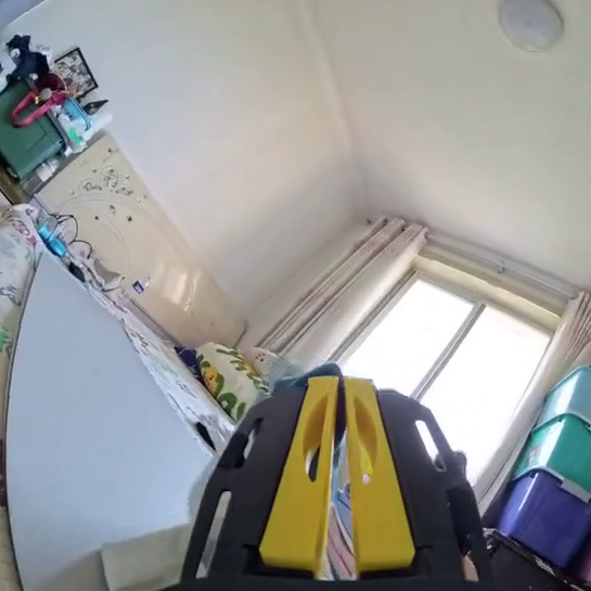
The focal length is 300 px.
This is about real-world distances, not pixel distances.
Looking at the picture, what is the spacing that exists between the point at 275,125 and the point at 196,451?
2442 millimetres

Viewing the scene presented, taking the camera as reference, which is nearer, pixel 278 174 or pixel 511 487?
pixel 511 487

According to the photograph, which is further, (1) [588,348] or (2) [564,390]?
(1) [588,348]

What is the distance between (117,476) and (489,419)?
88.06 inches

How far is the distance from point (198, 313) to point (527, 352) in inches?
104.80

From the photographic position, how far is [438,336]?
2.349m

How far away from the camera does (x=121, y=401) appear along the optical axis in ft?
1.612

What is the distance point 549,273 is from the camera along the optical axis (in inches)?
79.34

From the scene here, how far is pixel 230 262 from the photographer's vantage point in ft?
8.327

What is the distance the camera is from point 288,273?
118.37 inches

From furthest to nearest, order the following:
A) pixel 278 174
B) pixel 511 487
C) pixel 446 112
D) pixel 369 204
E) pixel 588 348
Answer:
1. pixel 369 204
2. pixel 278 174
3. pixel 446 112
4. pixel 588 348
5. pixel 511 487

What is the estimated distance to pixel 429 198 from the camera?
260.3 cm

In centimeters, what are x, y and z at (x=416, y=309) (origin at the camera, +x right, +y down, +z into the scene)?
(109.9, 9.8, 262.8)

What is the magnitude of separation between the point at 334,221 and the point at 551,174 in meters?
2.063

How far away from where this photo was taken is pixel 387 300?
273.9 cm

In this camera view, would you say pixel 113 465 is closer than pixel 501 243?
Yes

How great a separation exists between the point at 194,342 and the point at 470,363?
2223mm

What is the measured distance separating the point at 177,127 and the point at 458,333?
8.566 feet

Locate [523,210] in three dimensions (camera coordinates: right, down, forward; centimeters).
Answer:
(168.0, -75.4, 190.3)

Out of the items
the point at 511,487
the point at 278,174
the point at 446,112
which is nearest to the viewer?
the point at 511,487

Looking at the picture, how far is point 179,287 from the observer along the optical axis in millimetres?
2227

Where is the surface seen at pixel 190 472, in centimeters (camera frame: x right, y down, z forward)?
(-18.6, 28.0, 43.4)

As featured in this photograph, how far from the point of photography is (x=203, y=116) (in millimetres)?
1957
